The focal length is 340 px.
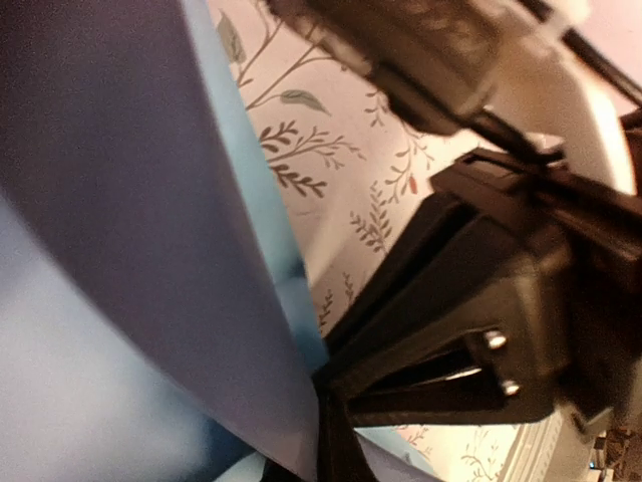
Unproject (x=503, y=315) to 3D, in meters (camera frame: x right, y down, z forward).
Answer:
(0.041, 0.018, 0.067)

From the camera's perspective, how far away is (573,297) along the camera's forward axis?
0.06 m

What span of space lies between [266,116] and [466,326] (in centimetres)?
11.1

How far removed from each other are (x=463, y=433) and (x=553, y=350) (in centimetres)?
15.4

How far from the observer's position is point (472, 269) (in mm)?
71

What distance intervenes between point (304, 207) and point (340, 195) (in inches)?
0.84

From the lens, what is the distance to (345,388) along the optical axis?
91mm

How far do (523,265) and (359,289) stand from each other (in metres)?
0.09

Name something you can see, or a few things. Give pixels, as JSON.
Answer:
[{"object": "paper", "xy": [120, 251]}]

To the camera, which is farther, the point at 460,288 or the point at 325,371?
the point at 325,371

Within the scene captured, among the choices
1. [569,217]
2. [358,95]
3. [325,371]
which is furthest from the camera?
[358,95]

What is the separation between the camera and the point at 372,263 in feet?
0.52

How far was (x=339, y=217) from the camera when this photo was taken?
0.15m

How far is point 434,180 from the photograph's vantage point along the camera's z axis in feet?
0.38

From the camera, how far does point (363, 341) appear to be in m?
0.09

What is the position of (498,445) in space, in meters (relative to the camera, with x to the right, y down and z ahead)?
(0.142, 0.164, 0.209)

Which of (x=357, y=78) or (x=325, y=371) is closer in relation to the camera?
(x=325, y=371)

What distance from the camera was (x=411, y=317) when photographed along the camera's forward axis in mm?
79
